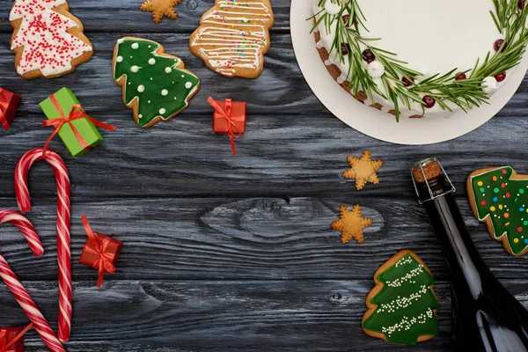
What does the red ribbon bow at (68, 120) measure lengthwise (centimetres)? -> 7.6
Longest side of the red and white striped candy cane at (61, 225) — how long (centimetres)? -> 20.4
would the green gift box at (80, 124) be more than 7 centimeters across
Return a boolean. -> False
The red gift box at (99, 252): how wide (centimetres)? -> 4.8
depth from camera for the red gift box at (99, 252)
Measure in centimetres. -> 69.3
